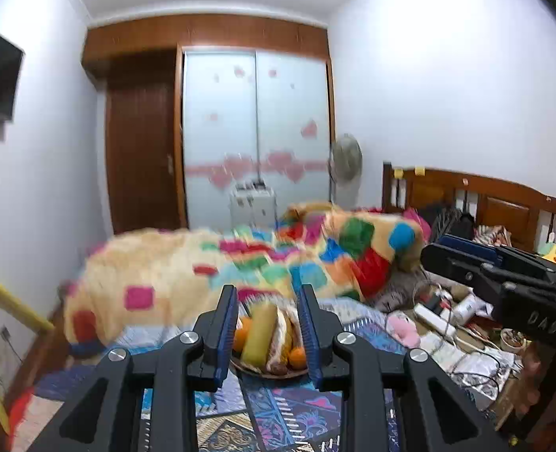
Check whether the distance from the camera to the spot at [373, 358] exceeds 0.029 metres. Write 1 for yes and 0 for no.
1

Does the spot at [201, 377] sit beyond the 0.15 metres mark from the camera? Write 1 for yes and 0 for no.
0

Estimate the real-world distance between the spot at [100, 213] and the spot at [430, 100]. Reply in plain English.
3.19 metres

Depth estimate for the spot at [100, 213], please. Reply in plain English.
About 2.19 metres from the camera.

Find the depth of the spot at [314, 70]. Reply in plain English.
2.12 metres from the camera.

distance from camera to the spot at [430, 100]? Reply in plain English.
Estimated at 1.20 metres.

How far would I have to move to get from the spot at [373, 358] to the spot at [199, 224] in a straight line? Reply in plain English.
~2.19 metres

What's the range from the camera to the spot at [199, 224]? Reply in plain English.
Around 2.13 metres.

